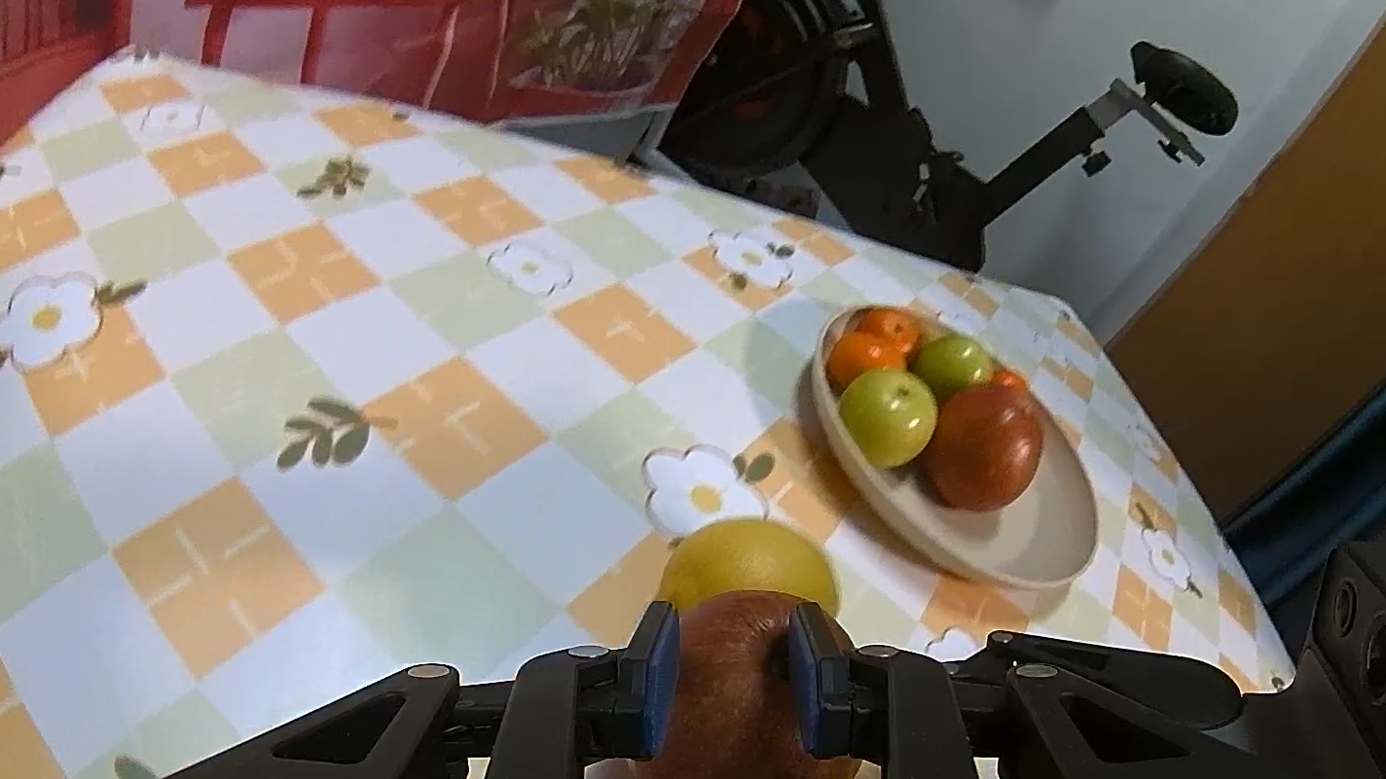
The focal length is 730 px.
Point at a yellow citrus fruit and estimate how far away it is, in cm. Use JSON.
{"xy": [720, 557], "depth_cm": 21.8}
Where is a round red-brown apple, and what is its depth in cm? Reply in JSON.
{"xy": [985, 447], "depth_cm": 33.3}
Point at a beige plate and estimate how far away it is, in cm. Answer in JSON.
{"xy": [1039, 540], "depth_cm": 37.8}
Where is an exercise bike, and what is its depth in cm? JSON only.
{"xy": [769, 101], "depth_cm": 128.8}
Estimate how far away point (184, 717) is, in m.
0.153
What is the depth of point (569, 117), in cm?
108.1
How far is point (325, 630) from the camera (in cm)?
19.3
